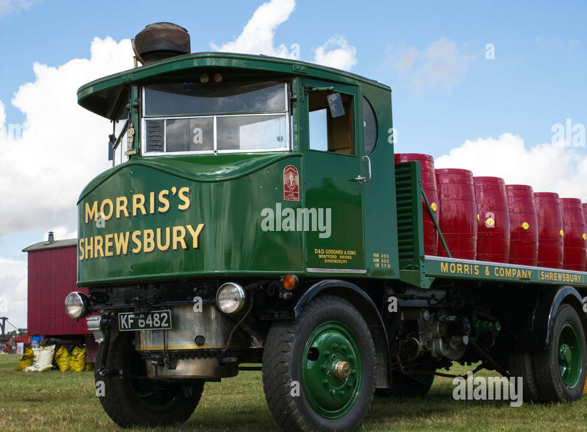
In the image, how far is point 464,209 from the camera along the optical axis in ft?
29.2

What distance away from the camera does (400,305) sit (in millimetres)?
8081

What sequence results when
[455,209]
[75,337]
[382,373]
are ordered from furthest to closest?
[75,337]
[455,209]
[382,373]

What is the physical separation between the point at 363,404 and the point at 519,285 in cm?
366

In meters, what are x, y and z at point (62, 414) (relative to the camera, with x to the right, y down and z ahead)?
(-2.68, 2.30, 9.06)

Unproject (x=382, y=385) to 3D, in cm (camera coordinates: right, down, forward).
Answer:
(84, 161, 742)

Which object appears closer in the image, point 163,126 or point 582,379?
point 163,126

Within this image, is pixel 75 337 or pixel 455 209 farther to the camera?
pixel 75 337

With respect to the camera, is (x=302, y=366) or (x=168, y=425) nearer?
(x=302, y=366)

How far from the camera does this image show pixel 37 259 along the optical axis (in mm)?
23241

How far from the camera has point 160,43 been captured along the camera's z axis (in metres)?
7.86

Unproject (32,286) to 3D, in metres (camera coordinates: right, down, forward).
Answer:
(-7.69, 2.08, 23.28)

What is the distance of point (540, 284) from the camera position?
32.7 ft

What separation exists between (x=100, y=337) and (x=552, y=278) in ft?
18.9

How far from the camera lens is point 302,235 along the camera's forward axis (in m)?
6.80

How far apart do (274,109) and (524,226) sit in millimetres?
4337

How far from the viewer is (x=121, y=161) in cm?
780

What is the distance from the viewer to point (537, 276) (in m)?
9.79

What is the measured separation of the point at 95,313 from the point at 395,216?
10.2 ft

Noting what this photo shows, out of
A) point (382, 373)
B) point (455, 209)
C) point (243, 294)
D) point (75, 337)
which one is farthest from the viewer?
point (75, 337)

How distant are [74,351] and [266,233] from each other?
629 inches

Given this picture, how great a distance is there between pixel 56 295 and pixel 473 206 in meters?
16.1

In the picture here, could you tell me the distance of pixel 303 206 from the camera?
22.4 ft
